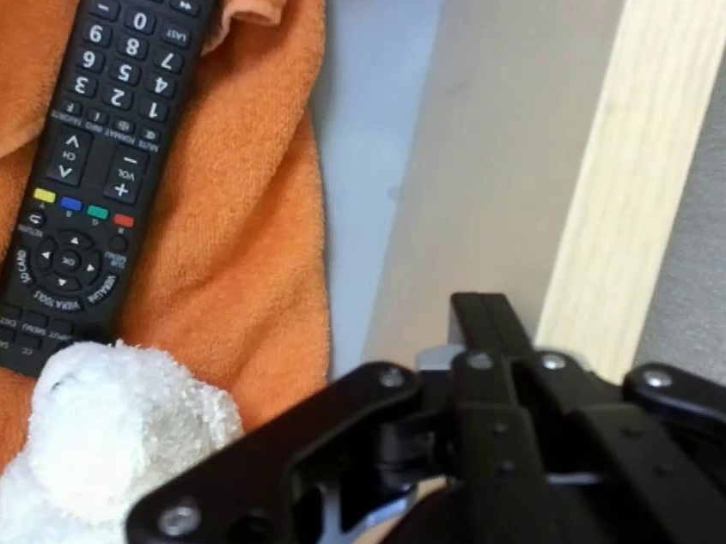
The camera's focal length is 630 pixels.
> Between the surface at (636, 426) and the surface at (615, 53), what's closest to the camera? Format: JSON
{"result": "surface at (636, 426)"}
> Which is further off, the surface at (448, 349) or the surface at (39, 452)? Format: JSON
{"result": "surface at (39, 452)"}
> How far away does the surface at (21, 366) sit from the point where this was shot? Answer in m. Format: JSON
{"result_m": 0.255}
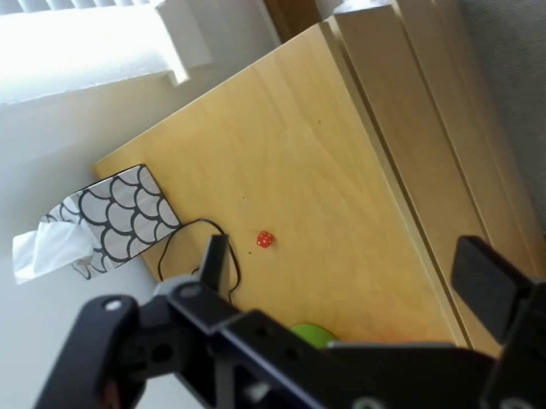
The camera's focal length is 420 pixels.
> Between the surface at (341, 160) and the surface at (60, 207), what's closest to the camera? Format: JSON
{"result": "surface at (341, 160)"}
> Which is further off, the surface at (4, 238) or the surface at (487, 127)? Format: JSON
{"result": "surface at (487, 127)"}
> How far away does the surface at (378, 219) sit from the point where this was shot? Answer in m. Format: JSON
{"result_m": 0.463}
